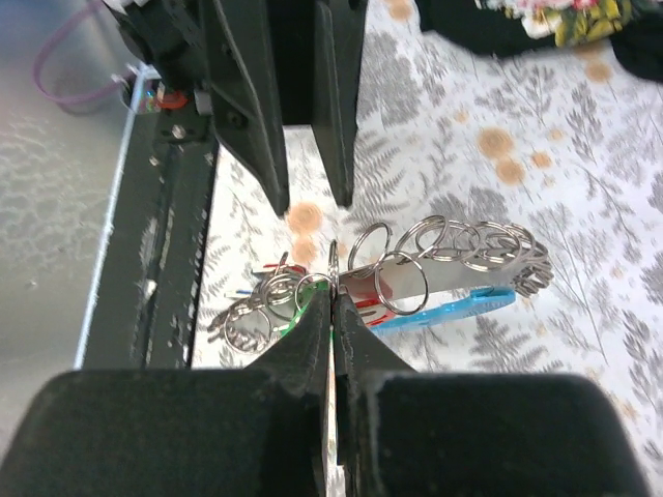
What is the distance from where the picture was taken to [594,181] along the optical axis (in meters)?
0.44

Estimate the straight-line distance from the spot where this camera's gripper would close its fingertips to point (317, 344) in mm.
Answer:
54

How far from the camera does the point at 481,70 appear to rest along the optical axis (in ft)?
1.66

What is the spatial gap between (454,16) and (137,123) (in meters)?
0.44

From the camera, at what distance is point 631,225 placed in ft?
1.39

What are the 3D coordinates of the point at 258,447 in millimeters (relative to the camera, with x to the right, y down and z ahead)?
(-6, 16, 34)

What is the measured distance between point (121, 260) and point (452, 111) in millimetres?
435

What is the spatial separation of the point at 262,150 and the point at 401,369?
10.0 centimetres

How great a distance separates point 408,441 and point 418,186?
1.484 ft

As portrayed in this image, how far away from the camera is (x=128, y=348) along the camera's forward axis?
1.442ft

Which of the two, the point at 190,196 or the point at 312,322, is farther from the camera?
the point at 190,196

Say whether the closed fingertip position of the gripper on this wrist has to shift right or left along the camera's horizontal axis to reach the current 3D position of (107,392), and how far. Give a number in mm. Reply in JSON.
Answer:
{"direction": "left", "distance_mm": 18}

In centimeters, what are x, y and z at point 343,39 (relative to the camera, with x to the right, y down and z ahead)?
(0.3, -8.2, 15.4)

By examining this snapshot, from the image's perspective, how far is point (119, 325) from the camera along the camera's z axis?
450 mm

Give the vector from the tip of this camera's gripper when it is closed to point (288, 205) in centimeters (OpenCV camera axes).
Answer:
(-1.6, -3.6, -0.2)

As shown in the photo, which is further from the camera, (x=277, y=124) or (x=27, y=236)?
(x=27, y=236)

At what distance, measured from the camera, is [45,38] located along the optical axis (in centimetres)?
62.0

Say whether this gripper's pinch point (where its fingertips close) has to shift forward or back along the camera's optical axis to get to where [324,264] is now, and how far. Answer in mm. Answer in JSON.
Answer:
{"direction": "forward", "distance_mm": 299}

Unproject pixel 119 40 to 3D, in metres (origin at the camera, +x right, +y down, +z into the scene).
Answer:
(-0.322, -0.317, 0.598)

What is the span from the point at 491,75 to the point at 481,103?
0.147 ft

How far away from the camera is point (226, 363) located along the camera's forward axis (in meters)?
0.43

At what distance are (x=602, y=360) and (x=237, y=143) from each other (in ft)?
1.28

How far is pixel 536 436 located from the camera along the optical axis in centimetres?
3.1

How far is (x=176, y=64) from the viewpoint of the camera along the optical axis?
0.50 metres

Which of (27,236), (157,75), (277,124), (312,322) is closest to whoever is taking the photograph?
(312,322)

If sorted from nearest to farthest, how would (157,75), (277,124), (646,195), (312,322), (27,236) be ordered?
(312,322) < (277,124) < (646,195) < (27,236) < (157,75)
